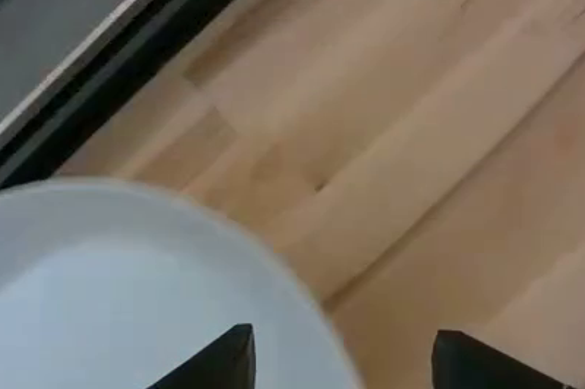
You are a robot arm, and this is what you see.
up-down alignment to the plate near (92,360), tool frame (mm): down by 70
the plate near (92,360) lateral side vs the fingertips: left
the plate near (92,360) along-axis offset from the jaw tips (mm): 107
